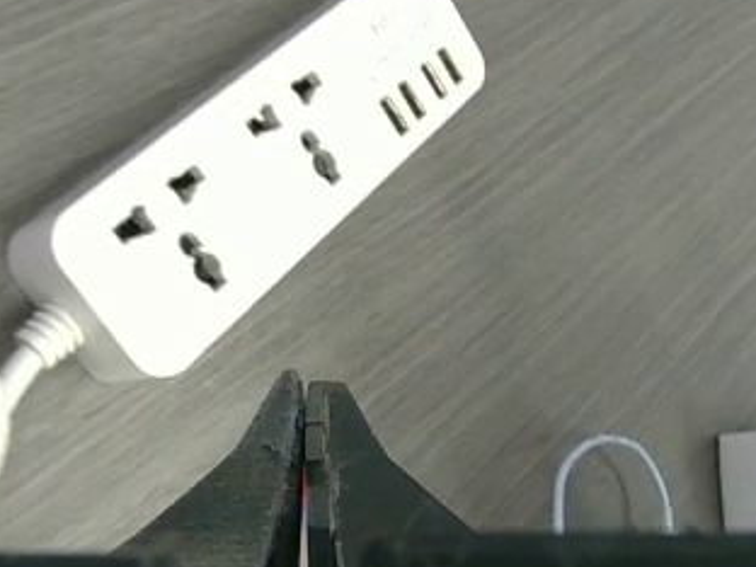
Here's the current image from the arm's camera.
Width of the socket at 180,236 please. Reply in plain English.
Approximately 49 millimeters.
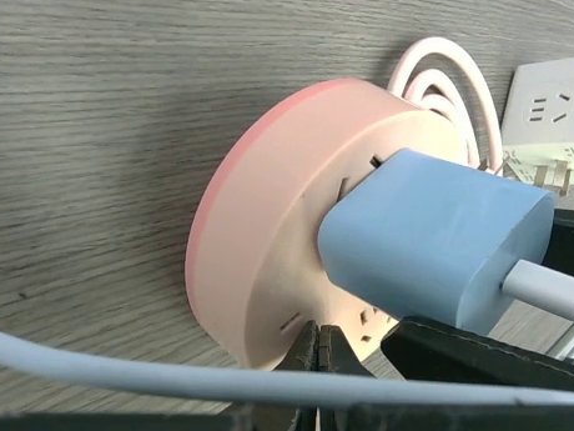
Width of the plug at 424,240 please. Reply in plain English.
Approximately 45 millimeters.
